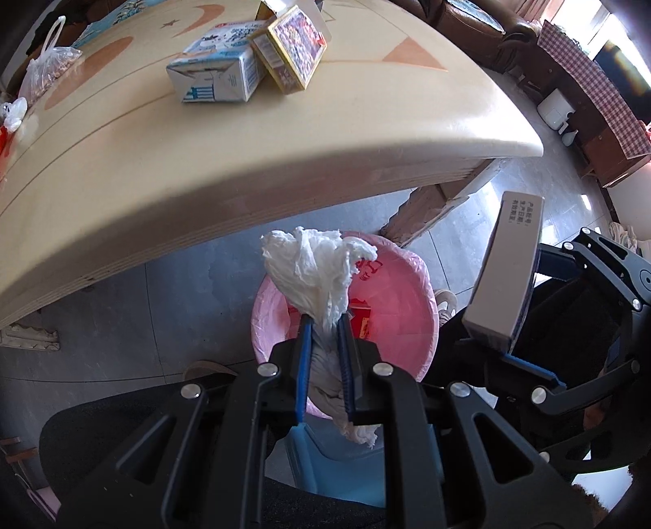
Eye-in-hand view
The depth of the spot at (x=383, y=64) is 7.7 inches.
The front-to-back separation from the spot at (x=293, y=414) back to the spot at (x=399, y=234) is 19.7 inches.
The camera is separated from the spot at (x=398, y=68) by 7.8 inches.
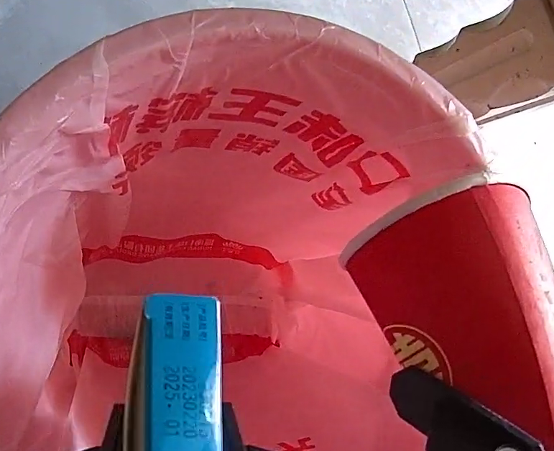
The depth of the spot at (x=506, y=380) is 4.3 inches.
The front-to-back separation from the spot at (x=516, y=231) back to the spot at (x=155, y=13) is 11.6 inches.
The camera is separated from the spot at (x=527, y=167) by 24.6 inches.
